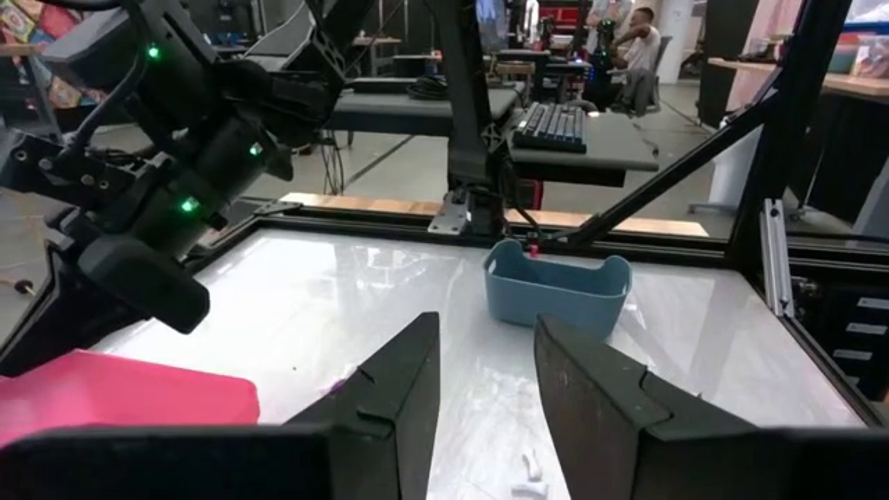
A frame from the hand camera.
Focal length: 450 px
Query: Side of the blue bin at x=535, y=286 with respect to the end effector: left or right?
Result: right
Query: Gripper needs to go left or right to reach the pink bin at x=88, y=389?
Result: left
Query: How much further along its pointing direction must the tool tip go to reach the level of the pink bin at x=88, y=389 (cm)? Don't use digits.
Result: twenty centimetres
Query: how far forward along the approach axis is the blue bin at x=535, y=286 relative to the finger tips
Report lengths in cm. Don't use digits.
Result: thirty-two centimetres
